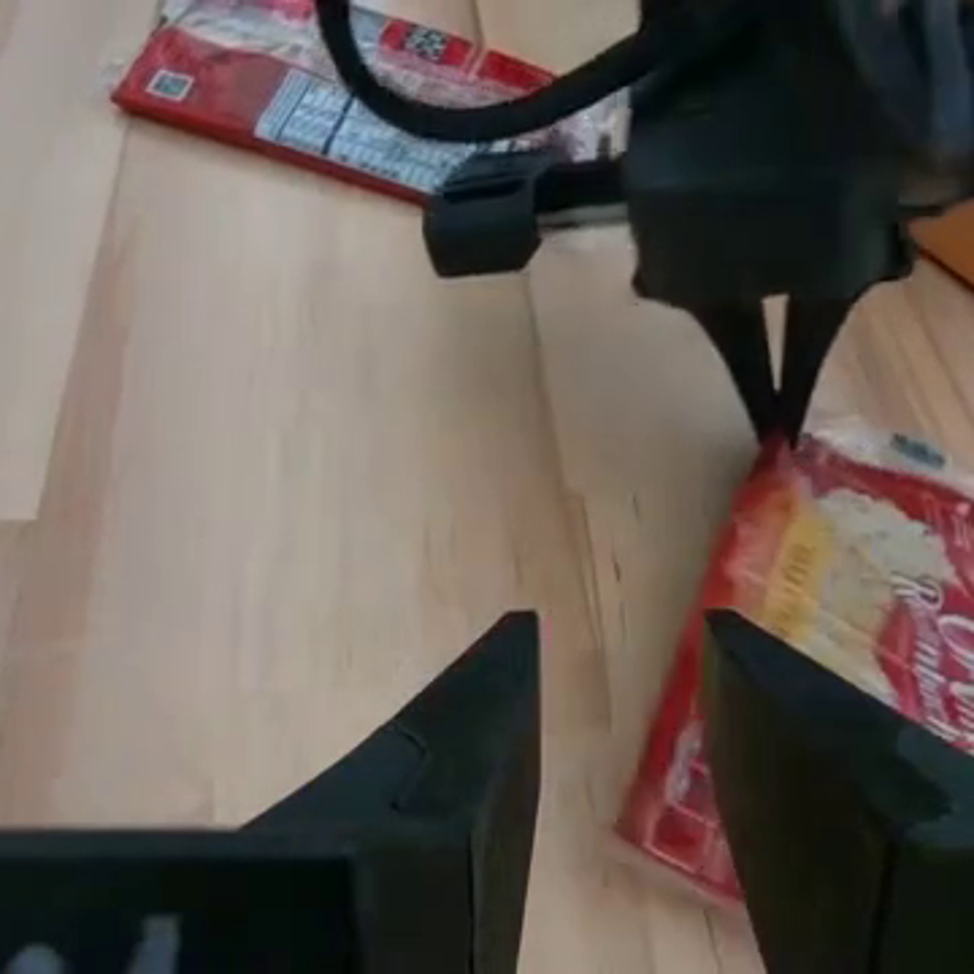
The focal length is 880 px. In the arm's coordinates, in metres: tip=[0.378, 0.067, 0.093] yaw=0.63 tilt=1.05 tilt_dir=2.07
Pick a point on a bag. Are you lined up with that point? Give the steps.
Bag: at (875, 650)
Where the gripper would land if lowered straight down: (489, 873)
Gap right in the picture ≈ 0.101 m
Gap up in the picture ≈ 0.061 m
Picture right, in the arm's axes = (cos(yaw), sin(yaw)) = (cos(0.63), sin(0.63)) = (0.808, 0.589)
Picture up, in the arm's axes = (-sin(yaw), cos(yaw)) = (-0.589, 0.808)
Move = gap right × picture right + gap up × picture up = 0.101 × (0.808, 0.589) + 0.061 × (-0.589, 0.808) = (0.046, 0.109) m
New position = tip + move = (0.378, 0.067) + (0.046, 0.109) = (0.424, 0.176) m
Distance to move = √(0.046² + 0.109²) = 0.118 m
Lined up (within 0.02 m)? 0.118 ≥ 0.02, so no
